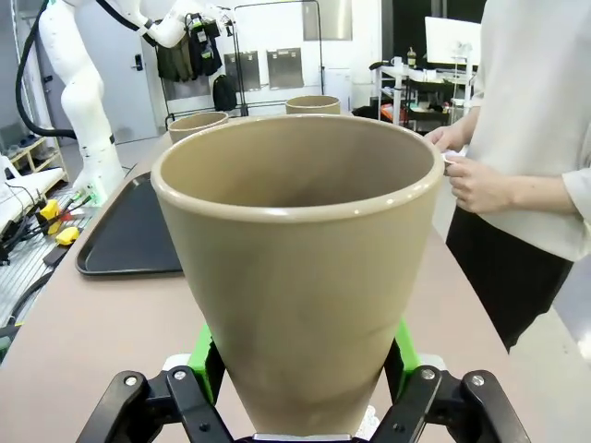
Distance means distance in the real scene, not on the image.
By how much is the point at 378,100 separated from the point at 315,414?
367.7cm

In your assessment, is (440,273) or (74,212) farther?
(74,212)

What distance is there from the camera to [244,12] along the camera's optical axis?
328.8 centimetres

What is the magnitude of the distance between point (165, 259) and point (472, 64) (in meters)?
3.04

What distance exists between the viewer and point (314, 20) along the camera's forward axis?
11.197ft

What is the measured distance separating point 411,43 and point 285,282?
15.377 ft

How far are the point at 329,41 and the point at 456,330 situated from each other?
159.10 inches

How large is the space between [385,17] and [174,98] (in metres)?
2.86

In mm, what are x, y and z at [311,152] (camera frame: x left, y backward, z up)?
(-6, -121, 29)

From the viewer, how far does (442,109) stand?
269.7 centimetres

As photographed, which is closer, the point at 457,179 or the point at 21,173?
the point at 457,179

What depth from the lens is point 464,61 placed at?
7.986ft

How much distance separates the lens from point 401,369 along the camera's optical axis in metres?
0.10

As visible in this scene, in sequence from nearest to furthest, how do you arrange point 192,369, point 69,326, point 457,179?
point 192,369
point 69,326
point 457,179

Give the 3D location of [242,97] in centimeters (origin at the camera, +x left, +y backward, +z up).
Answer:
(65.8, -384.0, 163.5)

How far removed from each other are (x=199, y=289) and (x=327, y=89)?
4154mm

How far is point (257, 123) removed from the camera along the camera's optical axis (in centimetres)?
11.4

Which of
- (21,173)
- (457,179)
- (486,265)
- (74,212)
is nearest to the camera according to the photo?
(457,179)

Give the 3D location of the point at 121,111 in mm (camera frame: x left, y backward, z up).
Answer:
(2186, -3613, 1501)

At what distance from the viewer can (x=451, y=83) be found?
2.58m

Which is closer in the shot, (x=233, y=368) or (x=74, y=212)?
(x=233, y=368)

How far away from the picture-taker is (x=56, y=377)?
0.28m

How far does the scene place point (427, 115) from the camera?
2639 mm
